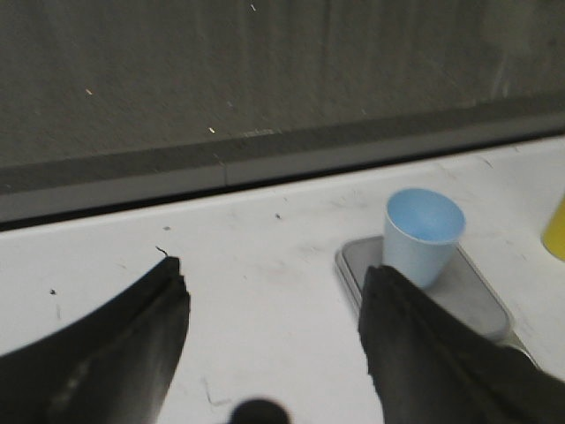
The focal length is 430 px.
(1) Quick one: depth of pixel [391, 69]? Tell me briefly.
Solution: Pixel [391, 69] sits about 61.2 cm away.
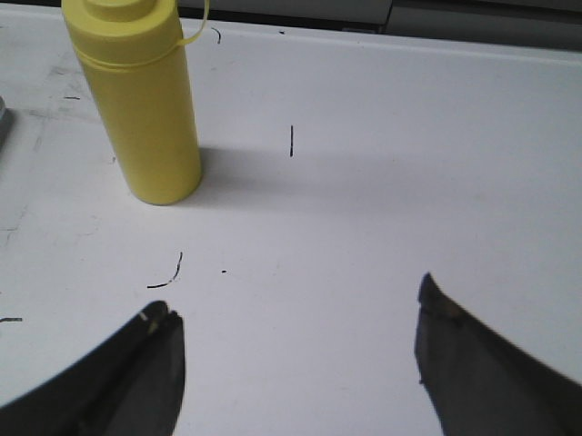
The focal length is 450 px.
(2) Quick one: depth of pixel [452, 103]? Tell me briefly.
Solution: Pixel [452, 103] sits about 46.2 cm away.
